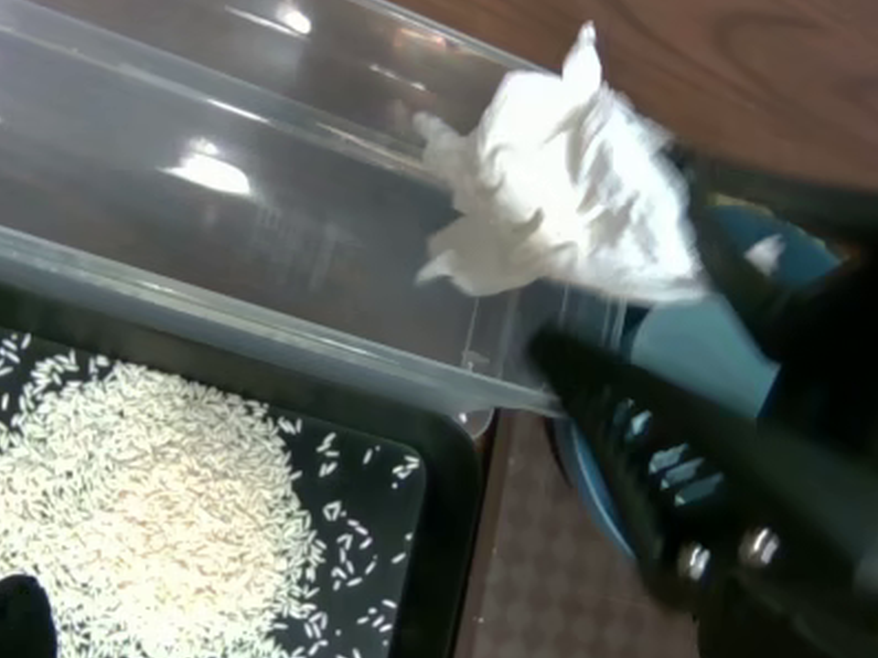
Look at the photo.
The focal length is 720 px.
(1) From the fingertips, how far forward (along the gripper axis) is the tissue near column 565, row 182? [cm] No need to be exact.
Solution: 13 cm
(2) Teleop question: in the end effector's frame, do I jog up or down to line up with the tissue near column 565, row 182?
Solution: up
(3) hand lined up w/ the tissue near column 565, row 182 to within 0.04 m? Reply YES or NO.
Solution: NO
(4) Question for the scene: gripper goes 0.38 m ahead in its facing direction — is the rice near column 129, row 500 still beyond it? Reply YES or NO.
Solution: NO
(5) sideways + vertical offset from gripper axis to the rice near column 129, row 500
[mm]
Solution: 101 mm left, 113 mm down
